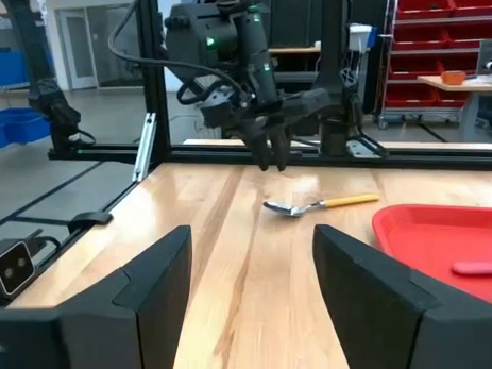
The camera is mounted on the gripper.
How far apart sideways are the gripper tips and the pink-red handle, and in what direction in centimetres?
Right by 24.8 centimetres.
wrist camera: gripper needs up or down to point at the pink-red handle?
Down.
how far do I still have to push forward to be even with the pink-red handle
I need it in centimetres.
19.9 centimetres.
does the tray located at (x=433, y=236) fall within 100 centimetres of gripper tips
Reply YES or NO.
YES.
